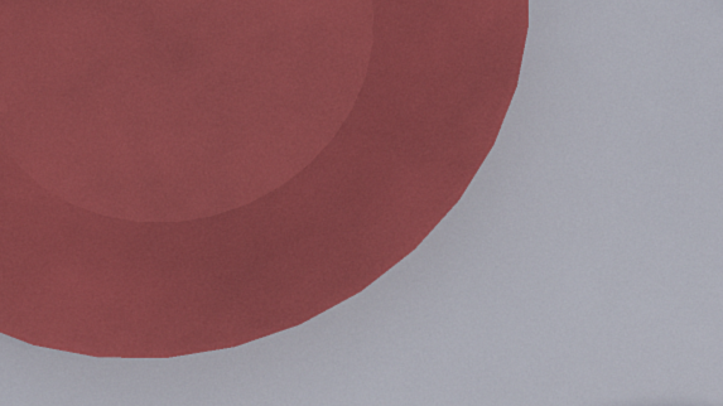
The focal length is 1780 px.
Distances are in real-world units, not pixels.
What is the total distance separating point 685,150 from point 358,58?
3.70 inches

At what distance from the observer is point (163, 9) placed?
0.513 metres

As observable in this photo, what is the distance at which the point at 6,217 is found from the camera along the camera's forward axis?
489mm

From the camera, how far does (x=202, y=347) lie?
0.458 m

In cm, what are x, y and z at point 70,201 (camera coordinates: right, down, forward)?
(-8.1, -0.1, 49.5)

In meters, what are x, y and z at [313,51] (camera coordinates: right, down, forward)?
(-0.014, -0.043, 0.505)

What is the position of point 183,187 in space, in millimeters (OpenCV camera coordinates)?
(-49, -4, 494)

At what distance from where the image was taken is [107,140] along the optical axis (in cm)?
50.1

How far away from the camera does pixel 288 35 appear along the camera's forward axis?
0.507 meters

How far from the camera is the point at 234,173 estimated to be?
1.621ft

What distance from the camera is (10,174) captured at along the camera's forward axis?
0.498 meters

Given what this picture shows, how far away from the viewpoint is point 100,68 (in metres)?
0.508

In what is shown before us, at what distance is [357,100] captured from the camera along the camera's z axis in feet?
1.634
